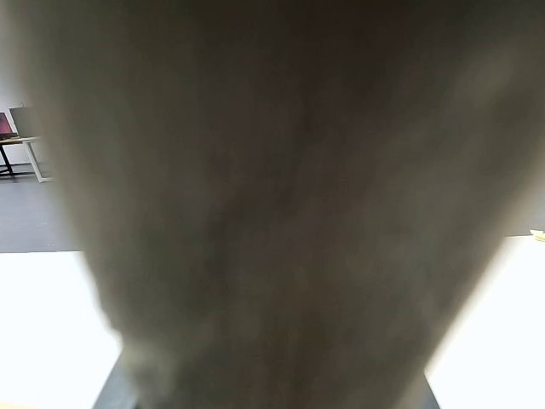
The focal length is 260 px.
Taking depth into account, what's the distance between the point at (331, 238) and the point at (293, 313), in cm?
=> 2.3 centimeters.
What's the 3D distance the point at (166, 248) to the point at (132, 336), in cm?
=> 3.4 centimeters.
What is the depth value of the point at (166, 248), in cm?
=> 6.2 centimeters.
